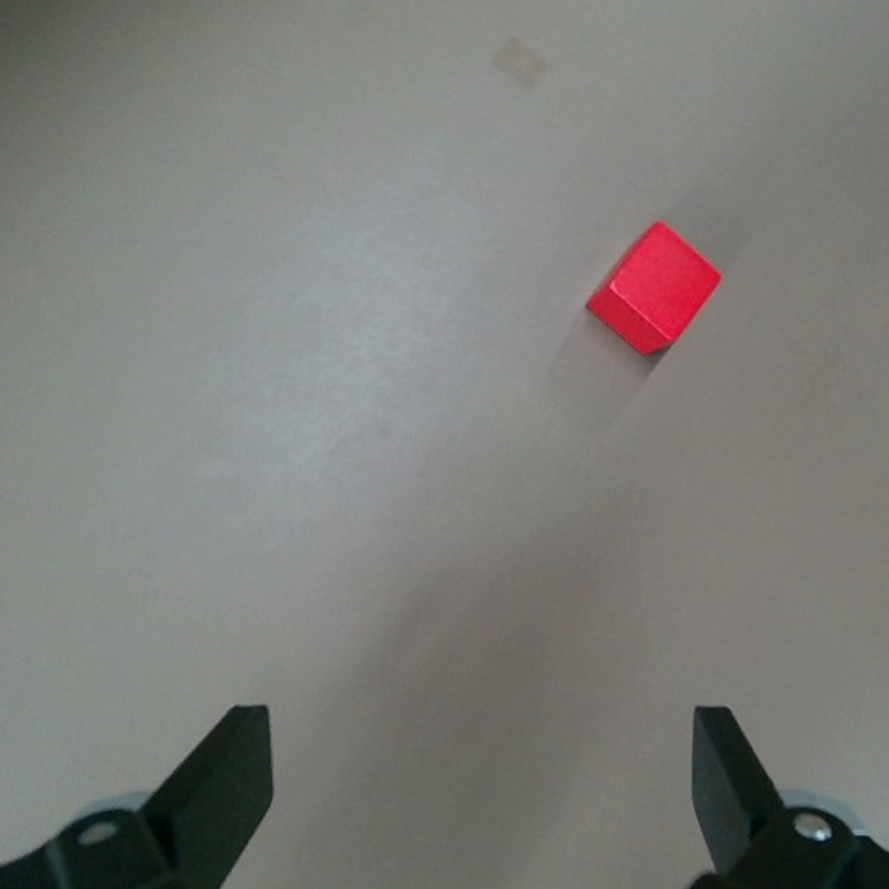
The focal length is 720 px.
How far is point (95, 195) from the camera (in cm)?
37.8
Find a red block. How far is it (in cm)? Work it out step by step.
Position in the image: (660, 282)
Endpoints: (618, 332), (694, 248)
Size in pixels = √((694 - 618)² + (332 - 248)²) = 113 px
Actual size ≈ 6.1 cm
Distance from the camera = focal length · actual size / size in pixels = 720 · 6.1 / 113 = 38.9 cm
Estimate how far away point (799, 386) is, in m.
0.455
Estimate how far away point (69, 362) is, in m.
0.373
